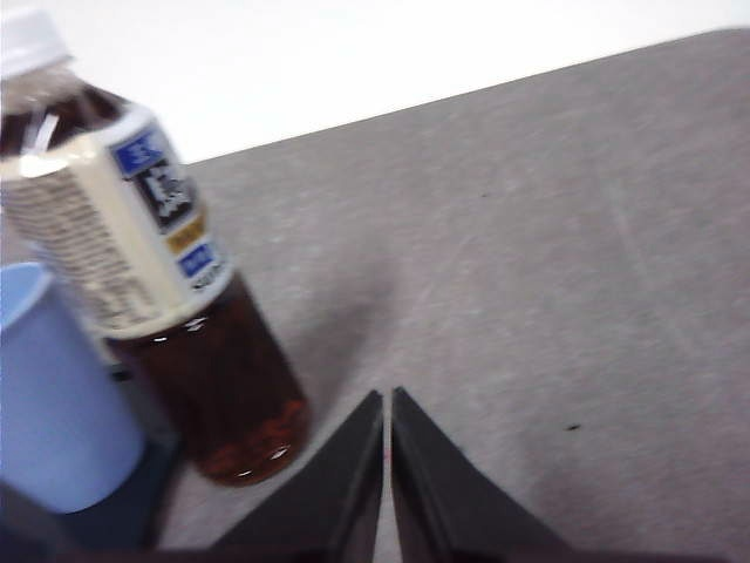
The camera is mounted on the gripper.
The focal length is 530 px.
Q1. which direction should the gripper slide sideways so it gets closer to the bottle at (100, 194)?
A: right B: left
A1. B

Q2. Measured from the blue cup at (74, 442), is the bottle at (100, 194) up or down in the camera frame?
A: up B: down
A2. A

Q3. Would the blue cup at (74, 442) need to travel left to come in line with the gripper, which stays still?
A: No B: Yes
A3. A

